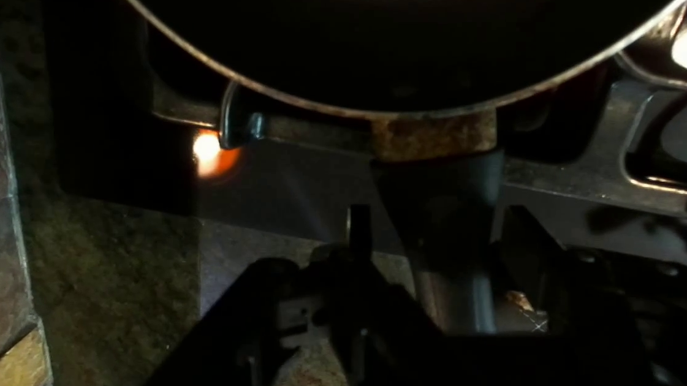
**Estimate how far from the lens the handle at pixel 442,195 is.
a. 14.0 centimetres
b. 5.1 centimetres
c. 8.4 centimetres
d. 3.0 centimetres**
a.

**How far does the spot at pixel 124,328 lie from the point of view of this shot?
a. 19.9 centimetres
b. 31.3 centimetres**
b.

**Depth of the spot at pixel 260,359 from the viewer?
a. 6.6 centimetres
b. 14.5 centimetres
c. 9.8 centimetres**
c.

**The spot at pixel 401,271 and the spot at pixel 469,43: which one is nearer to the camera?
a. the spot at pixel 401,271
b. the spot at pixel 469,43**
b.

**please estimate depth for the spot at pixel 262,227
a. 13.7 centimetres
b. 26.5 centimetres**
b.

**Estimate the depth separation of the spot at pixel 675,249 relative to the spot at pixel 481,105.
a. 19.4 centimetres
b. 11.7 centimetres**
b.

